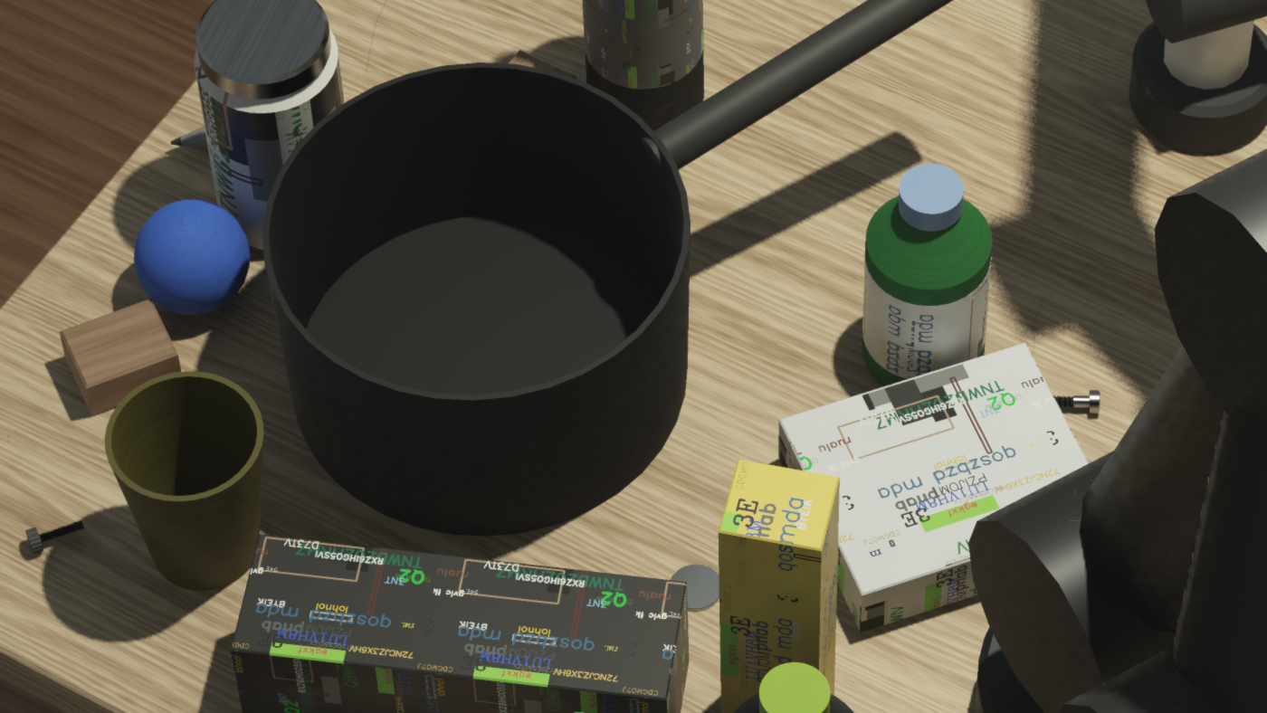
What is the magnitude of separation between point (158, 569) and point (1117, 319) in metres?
0.483

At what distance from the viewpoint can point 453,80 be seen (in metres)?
2.028

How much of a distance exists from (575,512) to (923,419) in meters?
0.171

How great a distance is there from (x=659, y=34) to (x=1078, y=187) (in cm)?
22.7

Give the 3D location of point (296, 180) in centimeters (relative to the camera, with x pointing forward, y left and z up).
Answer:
(200.2, 16.0, 8.4)

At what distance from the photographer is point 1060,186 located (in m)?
2.117

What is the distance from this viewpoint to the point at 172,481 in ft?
6.543

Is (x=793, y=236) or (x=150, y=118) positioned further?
(x=150, y=118)

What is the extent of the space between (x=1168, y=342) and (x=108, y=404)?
518 millimetres

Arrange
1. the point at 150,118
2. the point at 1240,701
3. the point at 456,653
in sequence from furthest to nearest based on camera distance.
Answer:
the point at 150,118
the point at 456,653
the point at 1240,701

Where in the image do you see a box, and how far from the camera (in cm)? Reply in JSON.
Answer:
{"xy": [776, 576], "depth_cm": 180.2}

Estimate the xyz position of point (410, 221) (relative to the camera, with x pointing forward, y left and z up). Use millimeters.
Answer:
(2099, 111, 67)

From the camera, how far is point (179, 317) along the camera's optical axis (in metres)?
2.082

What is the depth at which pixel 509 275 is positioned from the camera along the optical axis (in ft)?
6.848

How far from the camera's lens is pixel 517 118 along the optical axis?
2.050m

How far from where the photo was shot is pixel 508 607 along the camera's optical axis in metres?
1.894

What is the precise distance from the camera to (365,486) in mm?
1998
